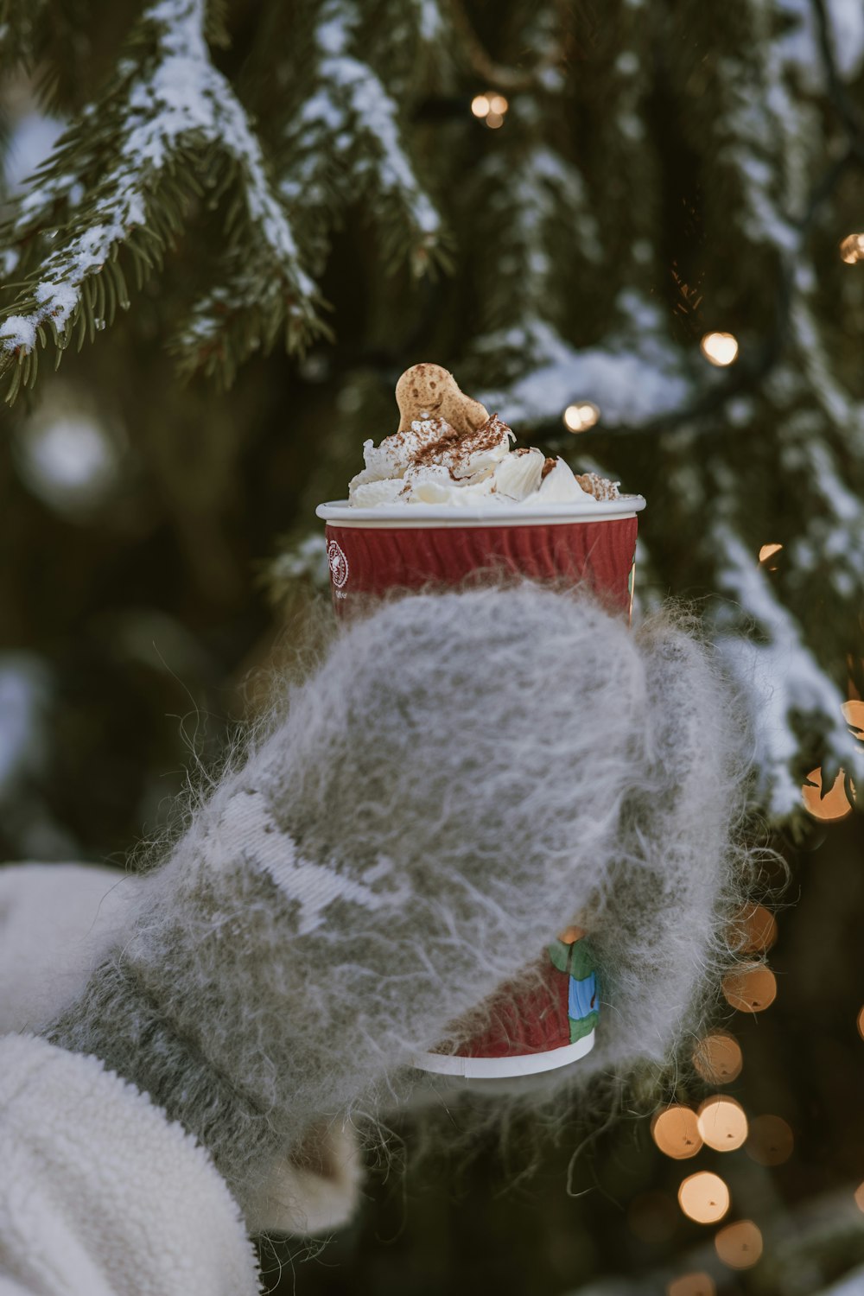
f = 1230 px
the gingerbread man cookie at pixel (436, 399) range from camera: 378 mm
depth reading for the red paper cup at pixel (456, 557): 335 mm
depth to the fuzzy white knitted mitten at pixel (383, 865): 307 mm
depth reading for the white cup rim at pixel (478, 513): 326 mm
